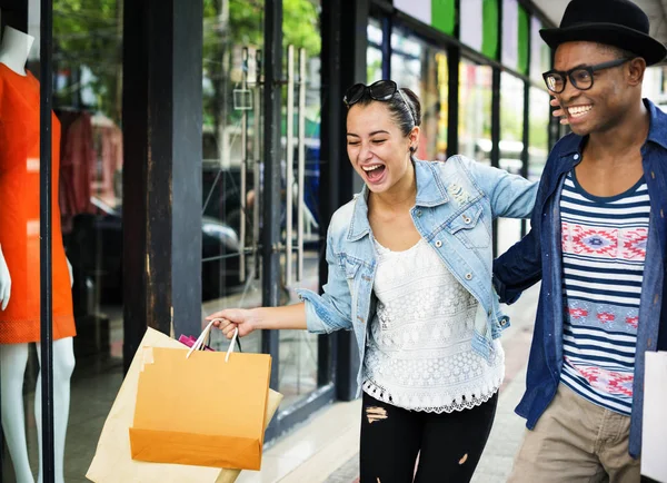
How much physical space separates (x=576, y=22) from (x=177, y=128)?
2.25 metres

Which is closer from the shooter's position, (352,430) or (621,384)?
(621,384)

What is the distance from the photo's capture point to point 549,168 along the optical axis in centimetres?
259

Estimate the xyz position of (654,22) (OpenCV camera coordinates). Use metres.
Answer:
(0.99, -0.67, 2.81)

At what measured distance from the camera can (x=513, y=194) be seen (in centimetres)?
296

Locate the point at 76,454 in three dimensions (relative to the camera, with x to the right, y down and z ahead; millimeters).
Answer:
(-1180, 977, 4180)

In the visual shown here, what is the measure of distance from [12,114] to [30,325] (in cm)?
83

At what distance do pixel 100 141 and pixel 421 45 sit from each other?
472cm

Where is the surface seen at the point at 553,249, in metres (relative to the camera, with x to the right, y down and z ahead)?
(0.60, 0.02, 2.49)

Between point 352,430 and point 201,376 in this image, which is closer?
point 201,376

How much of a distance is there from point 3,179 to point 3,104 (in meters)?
0.29

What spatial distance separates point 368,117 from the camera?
2887mm

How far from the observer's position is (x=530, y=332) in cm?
998

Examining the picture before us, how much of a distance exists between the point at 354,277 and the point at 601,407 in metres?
0.91

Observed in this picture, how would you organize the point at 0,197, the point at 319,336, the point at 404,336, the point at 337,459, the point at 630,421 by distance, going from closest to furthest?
the point at 630,421 → the point at 404,336 → the point at 0,197 → the point at 337,459 → the point at 319,336

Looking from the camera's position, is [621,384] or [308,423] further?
[308,423]

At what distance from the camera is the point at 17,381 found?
3.58 metres

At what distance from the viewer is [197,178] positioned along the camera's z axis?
436cm

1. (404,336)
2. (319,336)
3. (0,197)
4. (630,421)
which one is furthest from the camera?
(319,336)

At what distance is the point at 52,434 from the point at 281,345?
266 centimetres

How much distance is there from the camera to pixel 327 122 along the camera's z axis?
6.40 m

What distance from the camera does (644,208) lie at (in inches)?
91.1

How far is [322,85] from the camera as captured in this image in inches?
252
